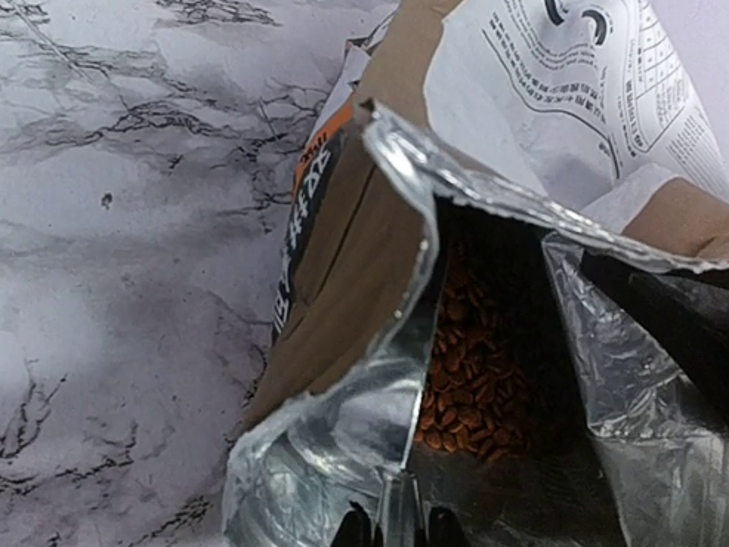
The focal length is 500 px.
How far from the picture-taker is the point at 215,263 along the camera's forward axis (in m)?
0.169

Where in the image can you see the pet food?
(468, 380)

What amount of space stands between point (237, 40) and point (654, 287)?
0.667 feet

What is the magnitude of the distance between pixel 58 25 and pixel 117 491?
166 mm

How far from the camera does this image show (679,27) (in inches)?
23.26

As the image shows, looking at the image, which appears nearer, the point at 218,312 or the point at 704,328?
the point at 704,328

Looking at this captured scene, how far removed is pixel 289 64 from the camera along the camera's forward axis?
0.764 feet

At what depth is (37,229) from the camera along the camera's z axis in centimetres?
12.9

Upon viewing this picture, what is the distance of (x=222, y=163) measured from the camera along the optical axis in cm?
18.5

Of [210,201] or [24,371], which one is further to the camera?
[210,201]

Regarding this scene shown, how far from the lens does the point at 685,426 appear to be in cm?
13.2

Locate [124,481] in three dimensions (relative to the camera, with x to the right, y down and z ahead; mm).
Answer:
(-68, 58, 122)

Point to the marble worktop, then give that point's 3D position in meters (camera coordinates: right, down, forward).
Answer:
(90, 203), at (-0.089, -0.022, 0.144)

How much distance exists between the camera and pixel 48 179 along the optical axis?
0.136 meters

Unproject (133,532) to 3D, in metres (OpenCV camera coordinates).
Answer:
(-0.066, 0.072, 0.118)

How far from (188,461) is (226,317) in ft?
0.166

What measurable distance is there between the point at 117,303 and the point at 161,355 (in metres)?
0.021

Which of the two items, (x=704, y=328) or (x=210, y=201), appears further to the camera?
(x=210, y=201)

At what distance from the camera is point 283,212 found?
198mm
